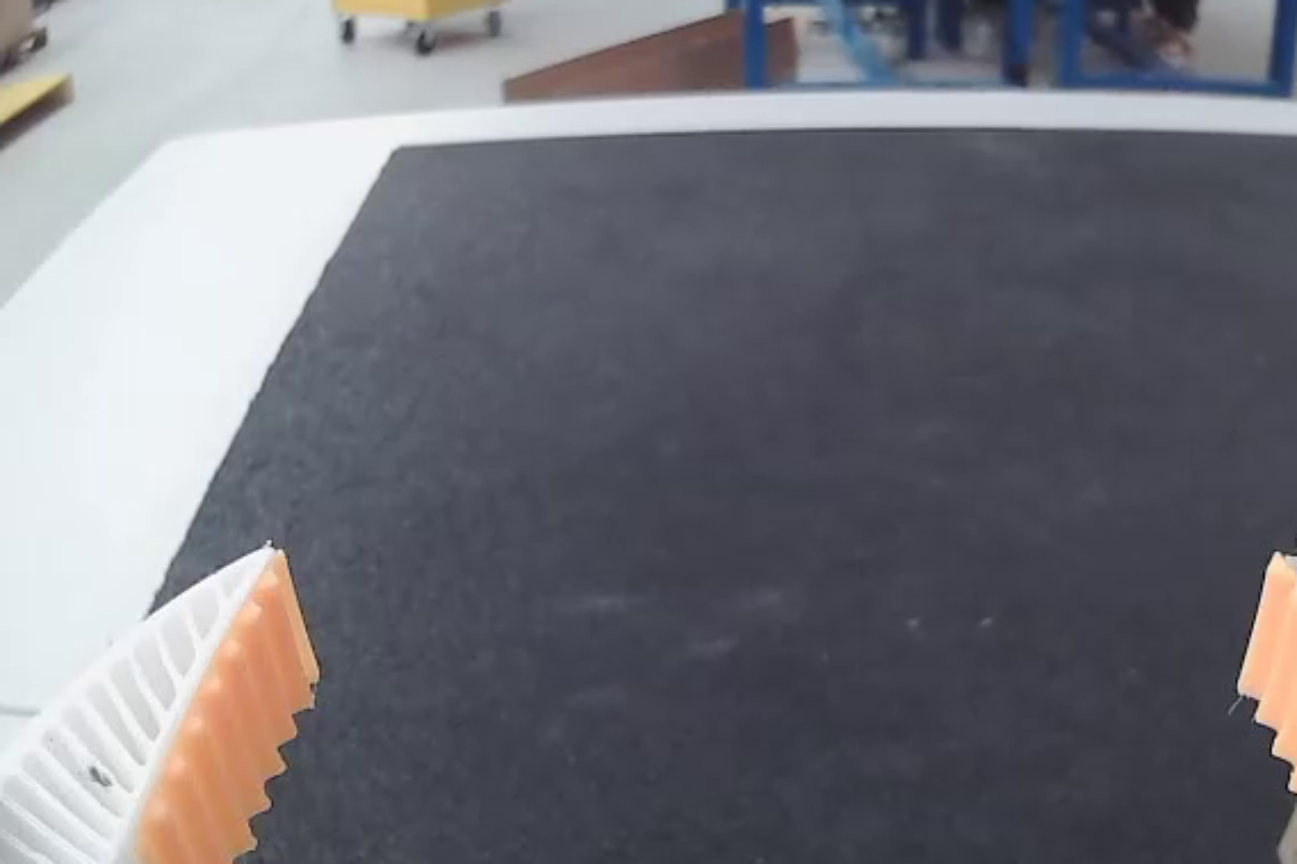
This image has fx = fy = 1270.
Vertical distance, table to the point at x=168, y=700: 0.205 m
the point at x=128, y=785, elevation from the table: 0.206 m
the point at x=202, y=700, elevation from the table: 0.205 m
